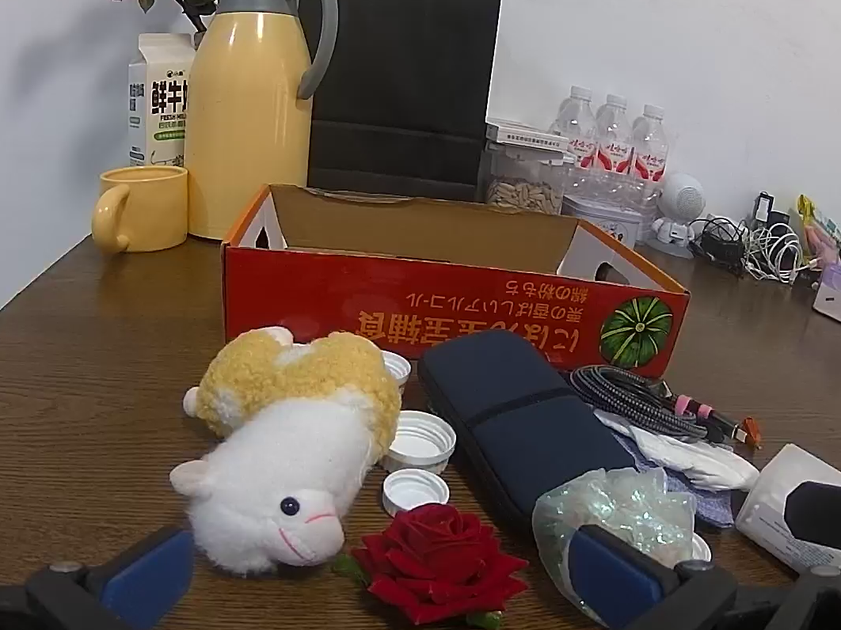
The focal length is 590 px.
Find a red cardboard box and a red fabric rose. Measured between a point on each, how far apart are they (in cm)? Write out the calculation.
Red cardboard box: pixel (409, 275), depth: about 36.4 cm
Red fabric rose: pixel (435, 565), depth: about 19.8 cm
Gap in the image plane: about 13.0 cm
Depth gap = 36.4 - 19.8 = 16.6 cm
Total distance = sqrt(gap in the image plane^2 + depth gap^2) = sqrt(13.0^2 + 16.6^2) = 21.1 cm
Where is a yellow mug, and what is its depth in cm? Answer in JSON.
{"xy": [141, 211], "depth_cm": 53.5}
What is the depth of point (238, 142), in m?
0.553
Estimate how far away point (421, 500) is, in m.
0.258
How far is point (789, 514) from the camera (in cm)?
15.3
